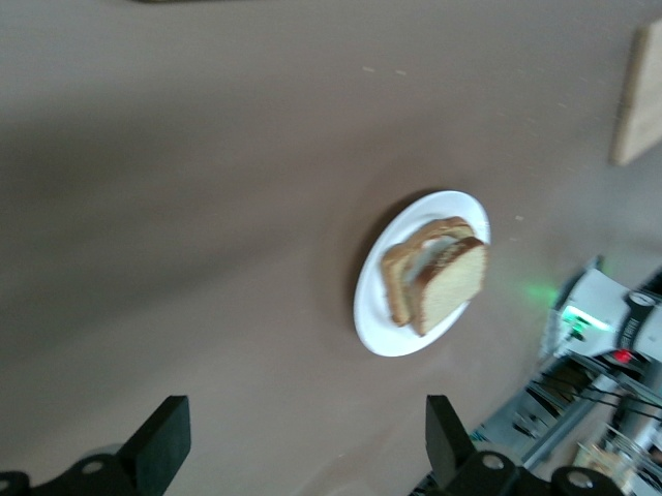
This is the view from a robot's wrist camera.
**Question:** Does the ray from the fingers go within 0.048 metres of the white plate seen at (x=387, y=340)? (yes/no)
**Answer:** no

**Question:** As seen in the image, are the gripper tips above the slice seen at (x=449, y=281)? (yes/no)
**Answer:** no

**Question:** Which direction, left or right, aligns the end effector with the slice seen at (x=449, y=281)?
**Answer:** right

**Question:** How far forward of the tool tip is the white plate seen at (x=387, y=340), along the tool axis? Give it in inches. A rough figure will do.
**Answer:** ~14 inches

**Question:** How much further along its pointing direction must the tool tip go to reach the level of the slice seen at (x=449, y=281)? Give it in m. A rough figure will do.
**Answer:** ~0.30 metres

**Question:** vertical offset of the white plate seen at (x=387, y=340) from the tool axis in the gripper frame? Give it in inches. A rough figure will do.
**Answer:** down 3 inches

